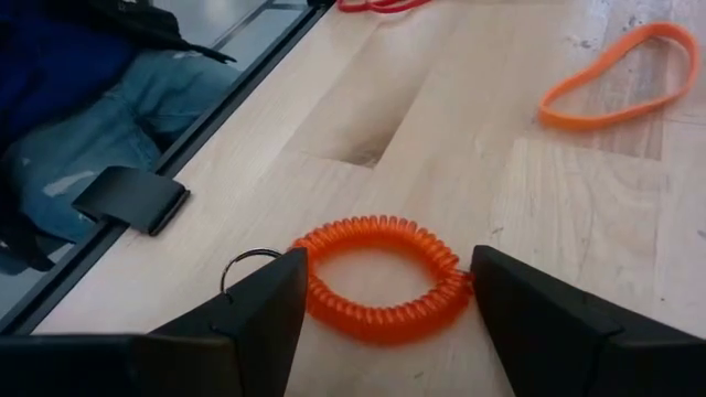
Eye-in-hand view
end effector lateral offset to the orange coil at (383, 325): Left 0.3 centimetres.
